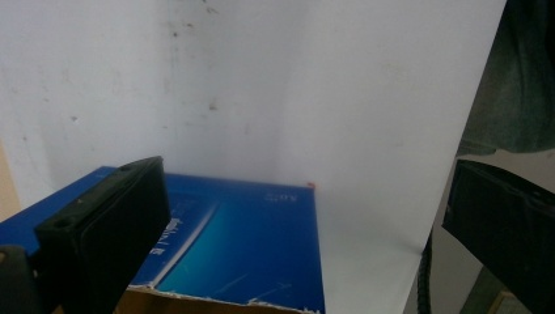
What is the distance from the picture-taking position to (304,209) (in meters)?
0.278

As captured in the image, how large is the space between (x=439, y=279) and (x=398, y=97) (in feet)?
4.233

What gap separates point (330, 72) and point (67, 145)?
300mm

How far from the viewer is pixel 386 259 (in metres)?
0.353

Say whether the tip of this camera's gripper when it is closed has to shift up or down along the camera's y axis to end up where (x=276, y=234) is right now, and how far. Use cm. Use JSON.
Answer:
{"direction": "down", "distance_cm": 5.8}

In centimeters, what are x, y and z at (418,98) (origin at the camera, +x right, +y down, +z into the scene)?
(13.9, -5.8, 28.0)

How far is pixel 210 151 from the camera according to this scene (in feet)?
1.023

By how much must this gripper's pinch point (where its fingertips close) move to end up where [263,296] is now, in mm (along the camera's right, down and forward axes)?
(-19, 81, 67)

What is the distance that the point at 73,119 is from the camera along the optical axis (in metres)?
0.307

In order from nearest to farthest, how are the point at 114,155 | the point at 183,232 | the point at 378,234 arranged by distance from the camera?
the point at 183,232 < the point at 114,155 < the point at 378,234

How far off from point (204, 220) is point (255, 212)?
4.7 centimetres

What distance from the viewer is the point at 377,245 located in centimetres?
34.6

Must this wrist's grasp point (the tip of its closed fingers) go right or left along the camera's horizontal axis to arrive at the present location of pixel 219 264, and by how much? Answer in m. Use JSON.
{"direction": "left", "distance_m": 0.052}

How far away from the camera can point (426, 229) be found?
0.334 meters

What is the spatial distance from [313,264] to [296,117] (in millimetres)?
147

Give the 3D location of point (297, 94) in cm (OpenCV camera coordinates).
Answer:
(2.0, -6.3, 28.5)

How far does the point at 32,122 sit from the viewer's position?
311 millimetres

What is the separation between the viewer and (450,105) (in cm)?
28.1

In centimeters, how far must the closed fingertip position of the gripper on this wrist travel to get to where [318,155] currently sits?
19.7

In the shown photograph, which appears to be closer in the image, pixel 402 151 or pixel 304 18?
pixel 304 18

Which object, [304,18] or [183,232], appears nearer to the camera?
[183,232]

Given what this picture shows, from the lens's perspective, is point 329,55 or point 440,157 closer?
point 329,55

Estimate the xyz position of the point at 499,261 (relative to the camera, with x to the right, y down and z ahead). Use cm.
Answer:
(5.9, 2.7, 7.5)

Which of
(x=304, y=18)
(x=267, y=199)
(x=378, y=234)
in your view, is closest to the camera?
(x=304, y=18)

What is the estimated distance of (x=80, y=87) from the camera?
29.3 centimetres

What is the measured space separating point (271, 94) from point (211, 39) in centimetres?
7.7

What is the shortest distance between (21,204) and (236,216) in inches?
11.64
